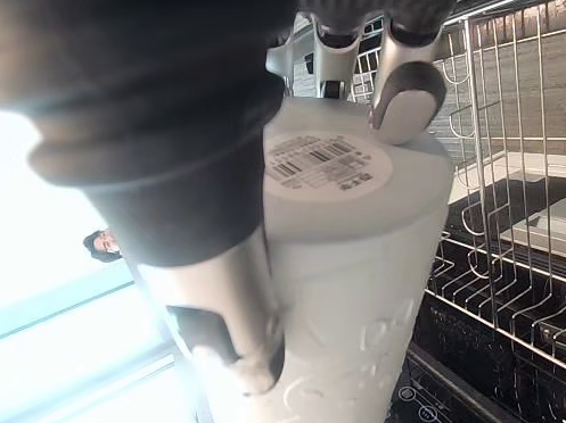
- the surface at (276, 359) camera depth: 9 cm
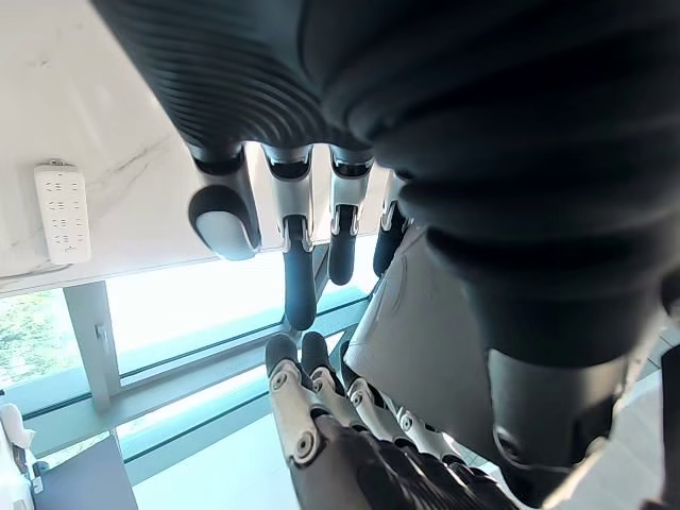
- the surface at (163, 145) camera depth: 58 cm
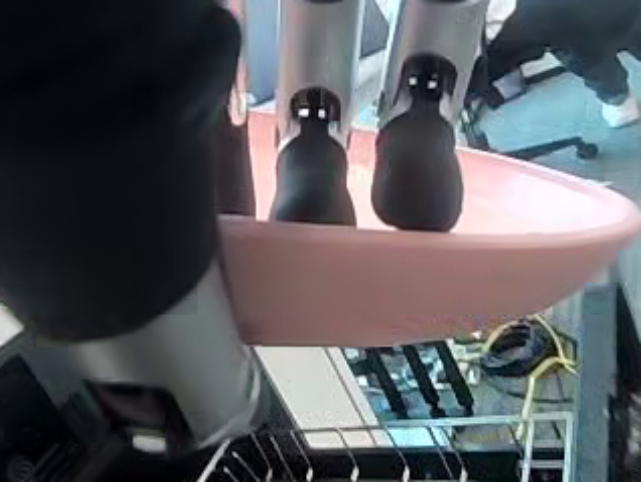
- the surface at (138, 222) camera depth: 7 cm
